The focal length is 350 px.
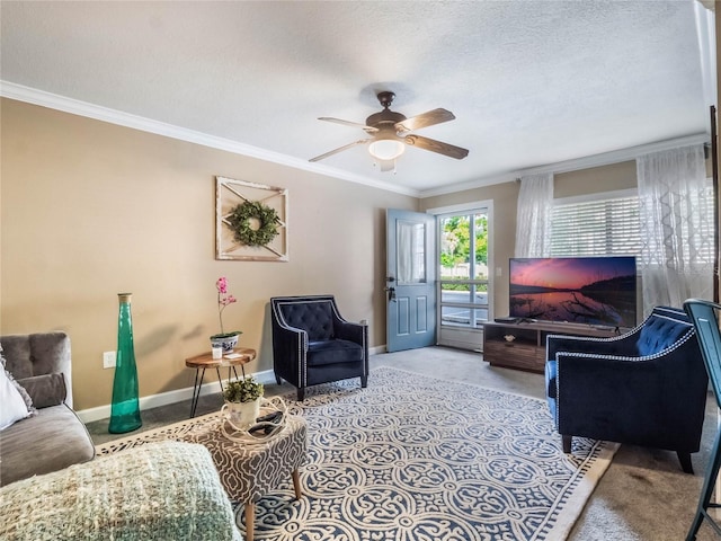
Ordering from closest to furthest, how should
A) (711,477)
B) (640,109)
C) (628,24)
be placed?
(711,477), (628,24), (640,109)

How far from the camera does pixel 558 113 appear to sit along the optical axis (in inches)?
114

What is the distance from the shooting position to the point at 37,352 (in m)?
2.12

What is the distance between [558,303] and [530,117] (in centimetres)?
207

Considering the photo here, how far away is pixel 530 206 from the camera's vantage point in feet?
14.4

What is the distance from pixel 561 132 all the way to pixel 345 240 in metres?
2.59

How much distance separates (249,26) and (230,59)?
34 centimetres

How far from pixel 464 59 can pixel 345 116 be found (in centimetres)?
109

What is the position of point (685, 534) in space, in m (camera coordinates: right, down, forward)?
(1.39, 1.13, 1.51)

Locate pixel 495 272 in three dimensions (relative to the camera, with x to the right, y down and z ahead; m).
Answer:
(1.84, 0.02, 4.84)

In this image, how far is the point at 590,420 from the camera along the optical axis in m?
2.14

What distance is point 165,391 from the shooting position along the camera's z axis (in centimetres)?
310

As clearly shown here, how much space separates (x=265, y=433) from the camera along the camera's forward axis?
64.7 inches

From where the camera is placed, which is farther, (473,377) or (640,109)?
(473,377)

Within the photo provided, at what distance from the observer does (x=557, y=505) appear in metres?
1.71

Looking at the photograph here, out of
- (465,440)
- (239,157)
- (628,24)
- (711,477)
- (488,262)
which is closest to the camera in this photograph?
(711,477)

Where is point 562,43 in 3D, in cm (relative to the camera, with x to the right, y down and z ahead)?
(115, -130, 202)

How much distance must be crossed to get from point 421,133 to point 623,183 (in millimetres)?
2365

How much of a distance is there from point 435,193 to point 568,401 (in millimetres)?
3874

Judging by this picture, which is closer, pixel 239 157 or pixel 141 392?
pixel 141 392

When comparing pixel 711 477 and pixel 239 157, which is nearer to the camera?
pixel 711 477

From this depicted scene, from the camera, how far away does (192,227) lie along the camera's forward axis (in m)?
3.26

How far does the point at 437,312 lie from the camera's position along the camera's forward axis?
5.53 metres
